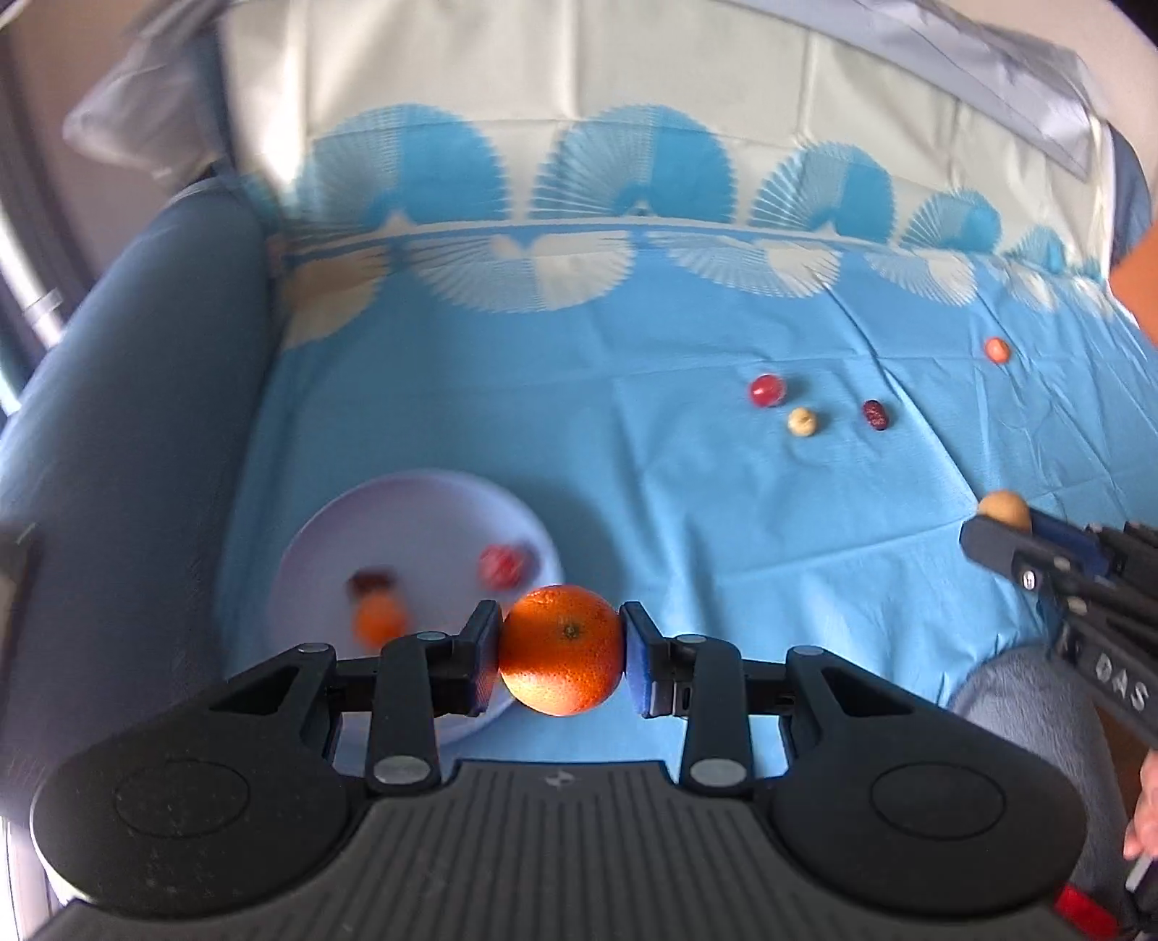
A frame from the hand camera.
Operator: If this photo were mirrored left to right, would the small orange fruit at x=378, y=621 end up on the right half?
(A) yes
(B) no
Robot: A
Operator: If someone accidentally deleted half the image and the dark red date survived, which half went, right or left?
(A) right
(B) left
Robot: B
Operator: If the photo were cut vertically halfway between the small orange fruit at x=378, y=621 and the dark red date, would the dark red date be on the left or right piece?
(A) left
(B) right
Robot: B
